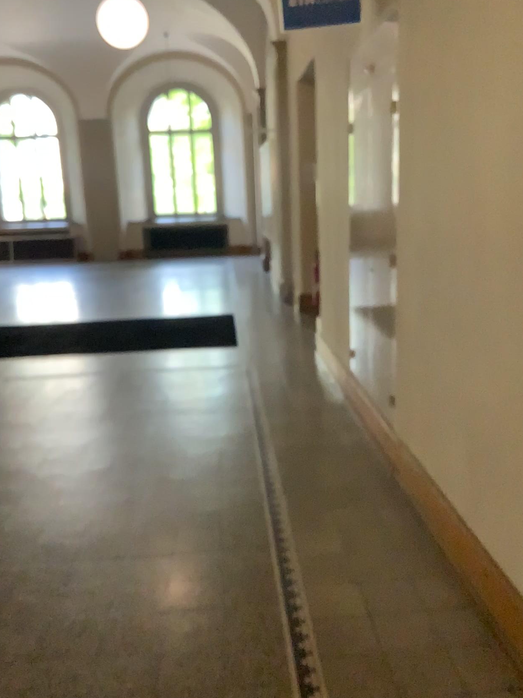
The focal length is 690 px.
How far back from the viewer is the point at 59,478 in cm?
361

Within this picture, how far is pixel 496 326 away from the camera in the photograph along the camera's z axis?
2.14 meters

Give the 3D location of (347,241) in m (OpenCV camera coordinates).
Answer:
(0.50, -0.62, 3.96)

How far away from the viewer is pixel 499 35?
6.45 feet

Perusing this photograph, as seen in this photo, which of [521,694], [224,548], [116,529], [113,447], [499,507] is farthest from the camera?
[113,447]

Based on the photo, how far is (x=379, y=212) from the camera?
372cm

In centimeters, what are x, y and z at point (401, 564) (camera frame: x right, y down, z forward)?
(54, 83, 267)

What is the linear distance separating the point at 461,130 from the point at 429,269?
0.63 metres

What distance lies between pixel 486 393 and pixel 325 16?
7.46 feet

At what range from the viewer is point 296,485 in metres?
3.44

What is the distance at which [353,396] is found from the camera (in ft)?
14.3

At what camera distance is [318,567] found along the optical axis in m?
2.67

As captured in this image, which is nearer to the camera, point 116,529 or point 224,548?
point 224,548

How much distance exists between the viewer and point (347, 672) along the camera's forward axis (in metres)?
2.09

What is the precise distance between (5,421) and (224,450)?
1615mm

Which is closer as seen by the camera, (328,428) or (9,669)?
(9,669)

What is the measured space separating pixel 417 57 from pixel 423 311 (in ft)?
3.38

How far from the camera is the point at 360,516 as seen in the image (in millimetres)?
3077

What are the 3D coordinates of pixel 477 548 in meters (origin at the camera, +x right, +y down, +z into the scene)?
(0.73, 0.68, 2.35)

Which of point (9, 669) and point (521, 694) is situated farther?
point (9, 669)

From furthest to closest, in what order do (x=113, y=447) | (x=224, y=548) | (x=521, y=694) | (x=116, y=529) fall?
(x=113, y=447) → (x=116, y=529) → (x=224, y=548) → (x=521, y=694)

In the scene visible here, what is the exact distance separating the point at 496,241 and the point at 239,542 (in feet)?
5.26

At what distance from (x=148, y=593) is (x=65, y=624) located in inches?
12.2
